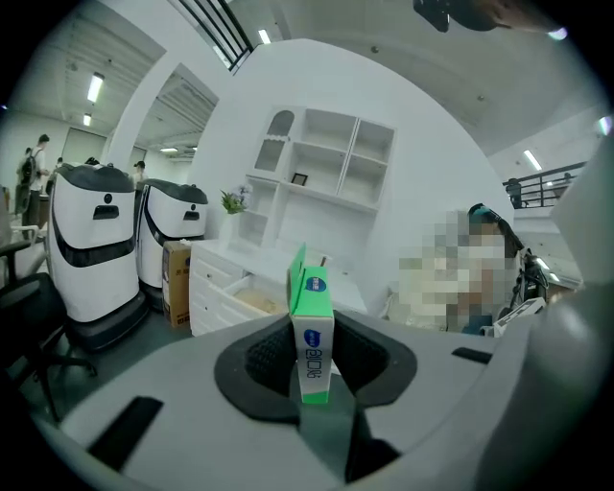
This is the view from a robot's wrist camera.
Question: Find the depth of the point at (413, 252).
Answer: Approximately 1133mm.

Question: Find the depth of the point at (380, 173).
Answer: Approximately 1028mm.

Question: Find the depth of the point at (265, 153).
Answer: Approximately 1017mm.

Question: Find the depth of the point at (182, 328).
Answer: Approximately 850mm.

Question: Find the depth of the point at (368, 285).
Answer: Approximately 1212mm.

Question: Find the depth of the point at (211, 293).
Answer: Approximately 488mm.

